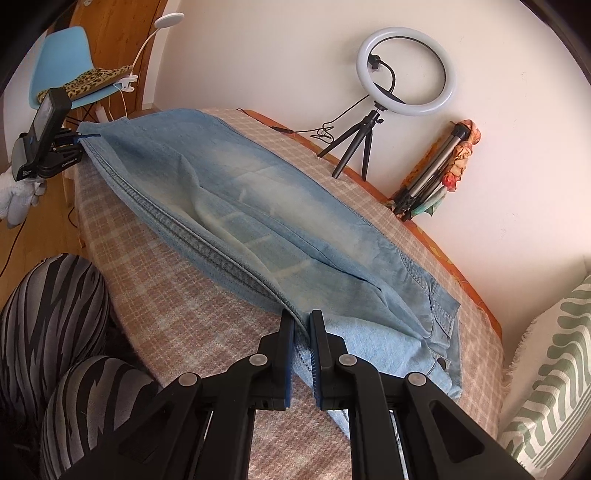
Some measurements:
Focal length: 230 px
(1) Tell me how far into the scene the small tripod at x=368, y=128 sits, measured from the camera. [centimetres] Format: JSON
Solution: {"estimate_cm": 48.3}
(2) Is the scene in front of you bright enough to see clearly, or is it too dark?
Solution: Bright enough to see clearly.
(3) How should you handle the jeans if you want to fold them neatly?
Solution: Grip the fabric firmly at the edges, smooth out the wrinkles, and lay one leg over the other before folding.
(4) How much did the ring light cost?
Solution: Can't tell from the photo.
(5) Find the distance between the folded tripod at x=432, y=174 and the camera. [centimetres] Format: JSON
Solution: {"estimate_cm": 44.8}
